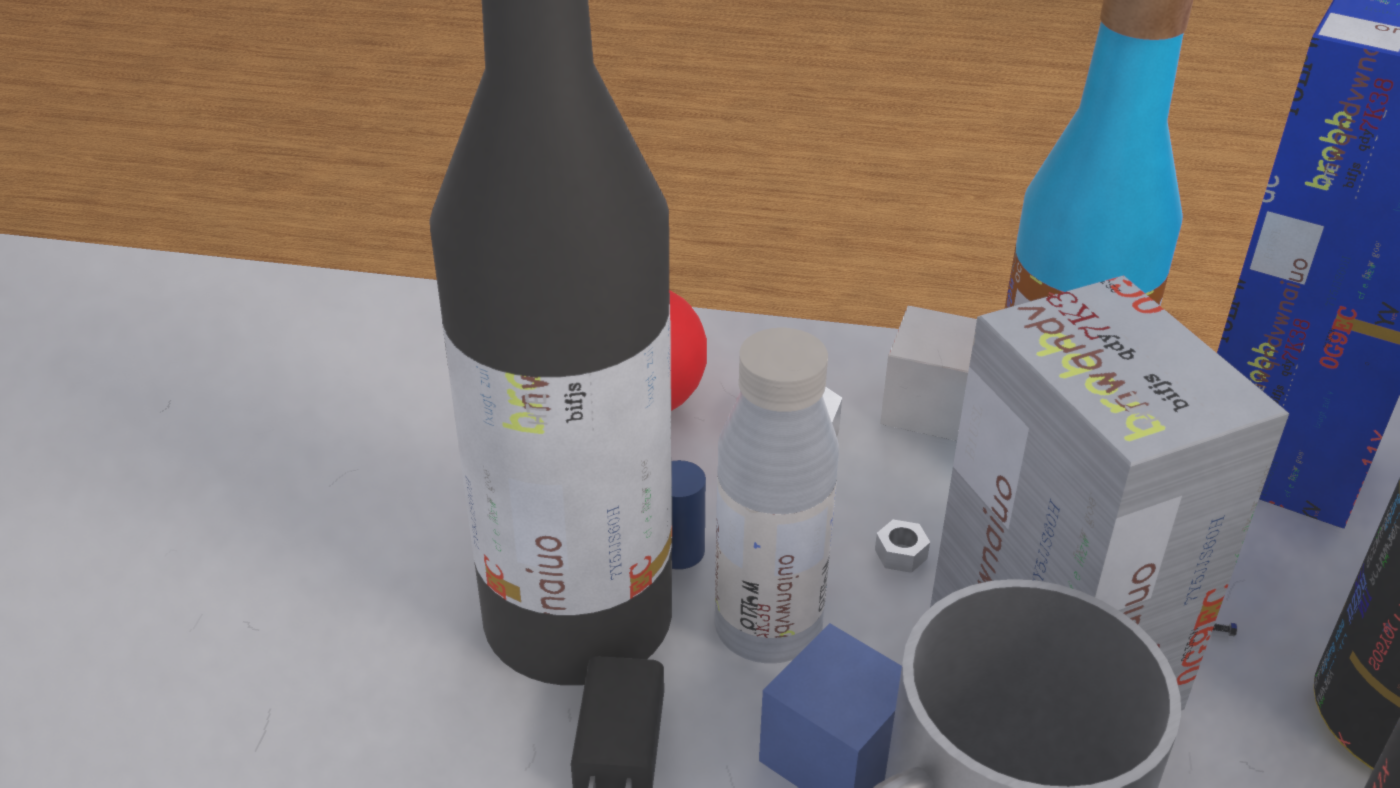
depth at the nut at pixel (x=902, y=537): 59.5 cm
camera depth of the bottle at pixel (x=775, y=499): 49.2 cm
the spot at (x=1313, y=176) depth: 52.8 cm
